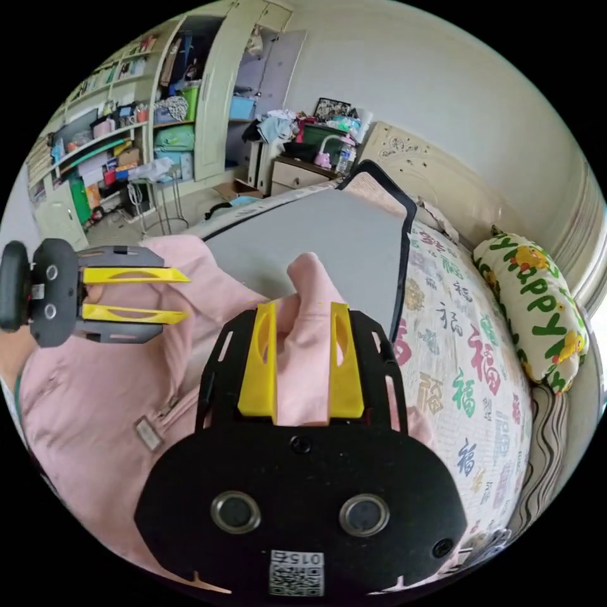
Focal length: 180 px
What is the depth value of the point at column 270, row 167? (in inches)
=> 50 inches
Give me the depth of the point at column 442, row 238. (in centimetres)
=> 91 centimetres
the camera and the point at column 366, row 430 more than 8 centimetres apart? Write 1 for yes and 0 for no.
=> 0
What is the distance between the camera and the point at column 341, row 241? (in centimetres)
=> 49 centimetres
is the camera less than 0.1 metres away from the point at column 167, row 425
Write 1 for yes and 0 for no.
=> 0
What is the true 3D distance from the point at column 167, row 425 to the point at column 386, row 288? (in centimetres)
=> 48 centimetres
